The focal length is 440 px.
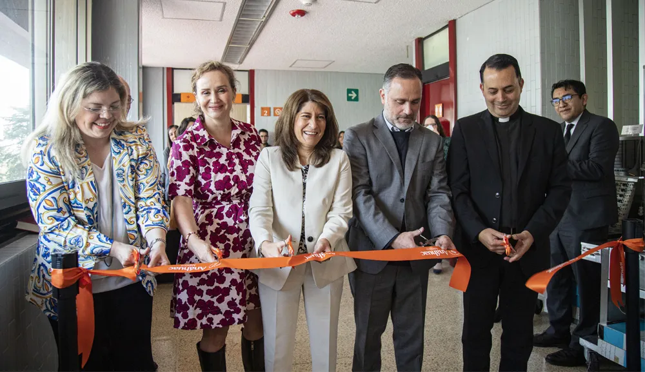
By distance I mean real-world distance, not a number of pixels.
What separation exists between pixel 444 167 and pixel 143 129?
1458 mm

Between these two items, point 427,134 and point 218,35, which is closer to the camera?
point 427,134

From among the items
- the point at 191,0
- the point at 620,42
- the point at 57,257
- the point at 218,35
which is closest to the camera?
the point at 57,257

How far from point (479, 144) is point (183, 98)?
10311 millimetres

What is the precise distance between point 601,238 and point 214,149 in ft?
9.04

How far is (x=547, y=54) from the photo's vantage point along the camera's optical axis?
5.36m

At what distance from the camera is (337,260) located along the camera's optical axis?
6.59ft

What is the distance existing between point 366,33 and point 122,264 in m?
6.86

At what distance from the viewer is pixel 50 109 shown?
1.71 m

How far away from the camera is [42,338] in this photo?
216 centimetres

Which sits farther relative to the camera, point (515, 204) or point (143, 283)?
point (515, 204)

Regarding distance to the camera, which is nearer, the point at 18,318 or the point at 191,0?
the point at 18,318

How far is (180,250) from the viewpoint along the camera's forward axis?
6.87 feet

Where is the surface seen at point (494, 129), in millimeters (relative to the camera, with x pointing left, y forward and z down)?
(-880, 2273, -291)

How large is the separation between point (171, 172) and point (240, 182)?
31cm

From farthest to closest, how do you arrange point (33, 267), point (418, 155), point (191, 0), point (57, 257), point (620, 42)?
point (191, 0), point (620, 42), point (418, 155), point (33, 267), point (57, 257)

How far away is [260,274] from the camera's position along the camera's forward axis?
201 centimetres

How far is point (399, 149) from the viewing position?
87.4 inches

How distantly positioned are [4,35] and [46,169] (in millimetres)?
1227

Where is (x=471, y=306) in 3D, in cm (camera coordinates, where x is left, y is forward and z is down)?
(-76, 227, 62)

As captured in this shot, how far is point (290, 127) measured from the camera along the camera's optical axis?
205cm

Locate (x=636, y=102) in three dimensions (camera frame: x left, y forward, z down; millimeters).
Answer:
(-2907, 4105, -769)

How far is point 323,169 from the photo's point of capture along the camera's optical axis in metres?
2.02
